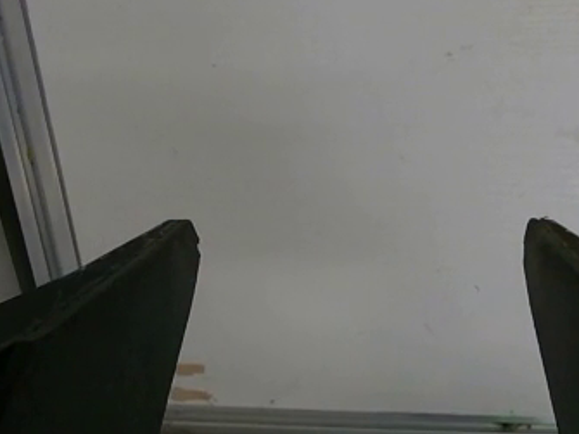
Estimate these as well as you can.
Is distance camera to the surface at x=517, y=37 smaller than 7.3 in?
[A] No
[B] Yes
A
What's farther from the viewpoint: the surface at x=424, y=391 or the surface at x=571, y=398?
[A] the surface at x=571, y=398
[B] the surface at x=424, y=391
B
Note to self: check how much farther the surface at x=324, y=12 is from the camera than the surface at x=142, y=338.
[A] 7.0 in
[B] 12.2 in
A
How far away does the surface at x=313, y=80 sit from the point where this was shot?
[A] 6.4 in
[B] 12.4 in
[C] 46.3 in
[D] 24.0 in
B
